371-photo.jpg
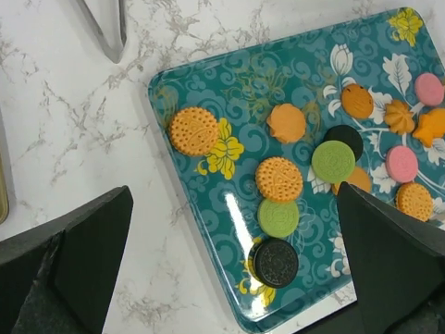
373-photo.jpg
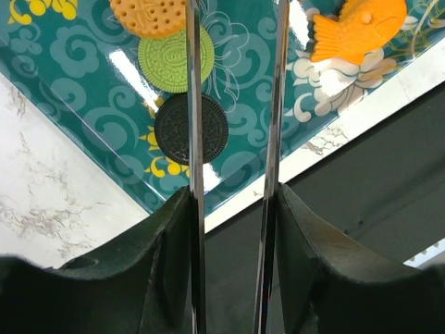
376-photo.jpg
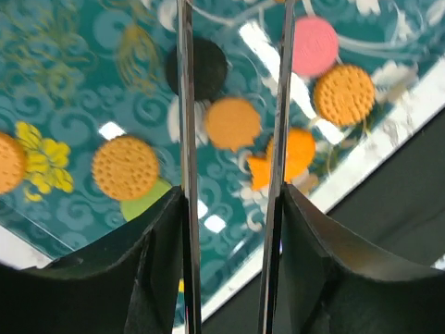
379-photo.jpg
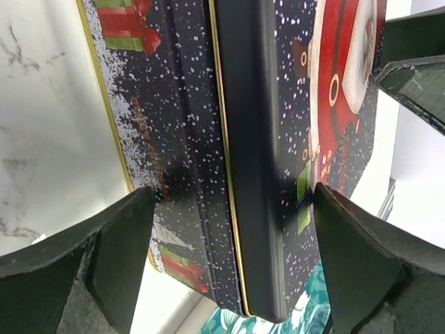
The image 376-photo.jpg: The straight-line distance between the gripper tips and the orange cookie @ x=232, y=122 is 126 millimeters.
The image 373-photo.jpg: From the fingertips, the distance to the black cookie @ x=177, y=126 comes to 86 millimeters.
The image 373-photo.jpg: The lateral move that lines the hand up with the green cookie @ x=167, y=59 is 39 millimeters left.
